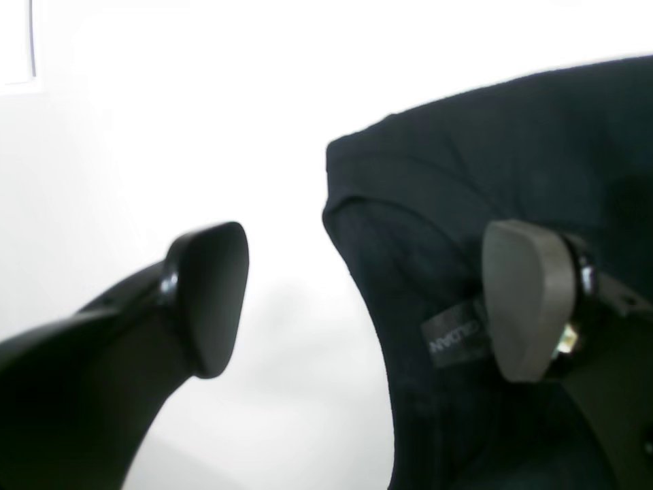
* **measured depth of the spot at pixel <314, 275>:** 26.3 centimeters
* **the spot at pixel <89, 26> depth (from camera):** 34.0 centimeters
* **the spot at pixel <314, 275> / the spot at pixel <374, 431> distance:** 12.0 centimeters
